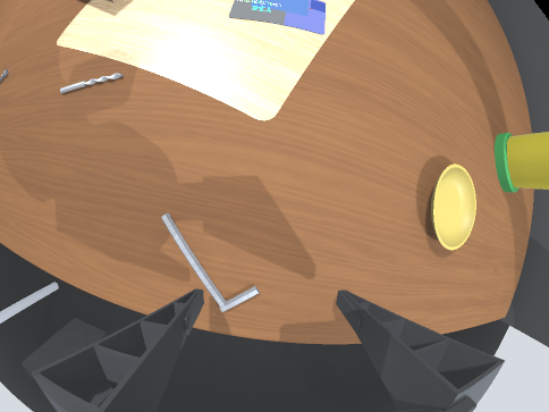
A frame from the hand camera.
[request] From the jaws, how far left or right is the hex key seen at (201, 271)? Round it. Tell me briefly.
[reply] Roughly 2 inches left for the hex key seen at (201, 271).
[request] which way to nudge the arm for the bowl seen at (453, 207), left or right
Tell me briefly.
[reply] It's right for the bowl seen at (453, 207).
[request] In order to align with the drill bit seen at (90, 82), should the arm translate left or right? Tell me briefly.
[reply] Confirmed: left.
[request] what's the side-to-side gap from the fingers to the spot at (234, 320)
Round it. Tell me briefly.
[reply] Should be 1 inch left.
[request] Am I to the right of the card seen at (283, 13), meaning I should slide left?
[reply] no
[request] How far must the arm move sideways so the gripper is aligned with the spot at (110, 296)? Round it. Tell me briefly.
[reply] From here, 5 inches left.
